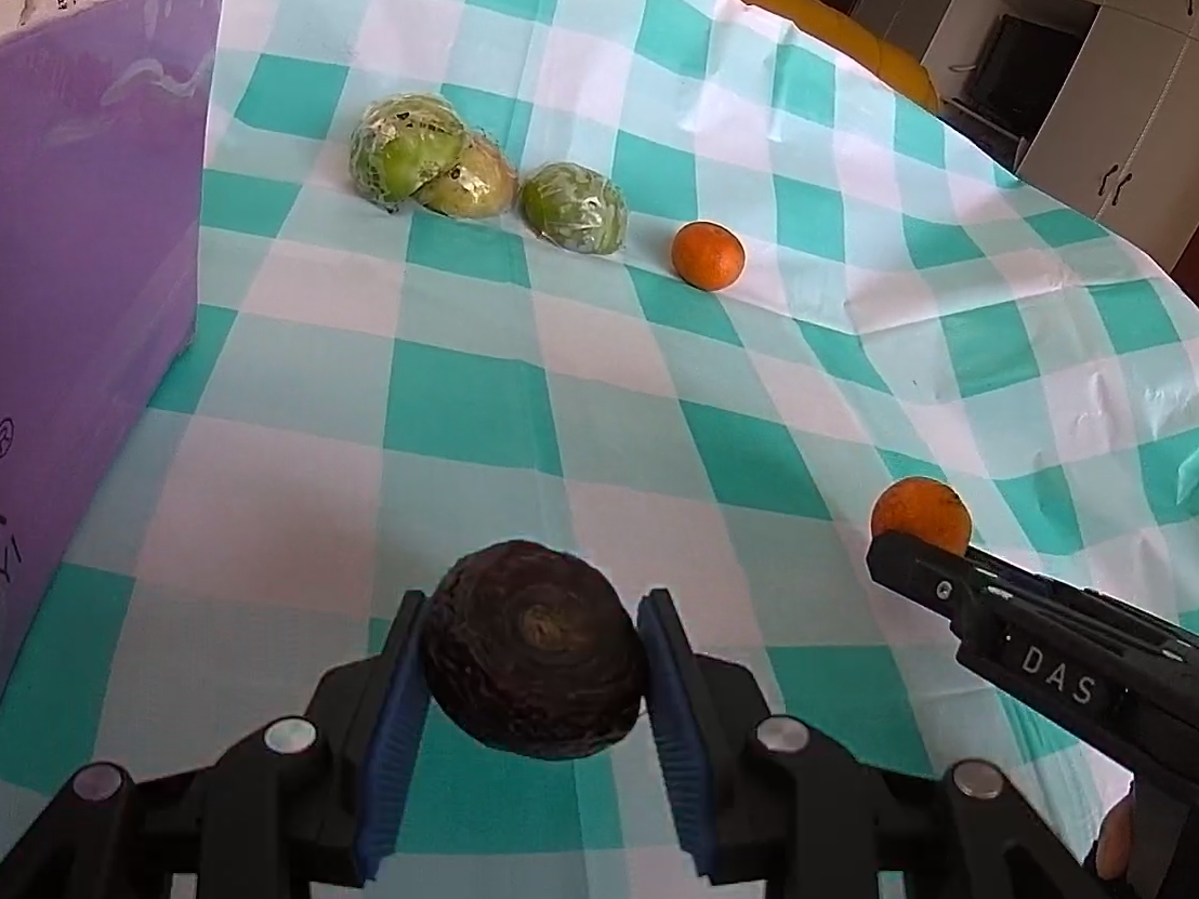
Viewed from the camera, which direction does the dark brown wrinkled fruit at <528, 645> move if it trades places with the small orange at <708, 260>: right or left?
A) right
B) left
A)
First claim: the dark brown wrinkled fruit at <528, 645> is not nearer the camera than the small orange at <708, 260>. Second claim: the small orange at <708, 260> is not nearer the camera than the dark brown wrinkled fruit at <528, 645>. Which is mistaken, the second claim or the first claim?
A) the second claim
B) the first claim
B)
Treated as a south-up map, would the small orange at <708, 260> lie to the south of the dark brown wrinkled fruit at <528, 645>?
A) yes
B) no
A)
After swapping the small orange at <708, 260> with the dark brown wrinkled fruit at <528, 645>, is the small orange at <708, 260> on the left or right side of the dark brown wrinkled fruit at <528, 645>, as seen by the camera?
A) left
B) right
A)
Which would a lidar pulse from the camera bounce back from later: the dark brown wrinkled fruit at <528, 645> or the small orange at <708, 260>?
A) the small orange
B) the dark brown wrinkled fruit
A)
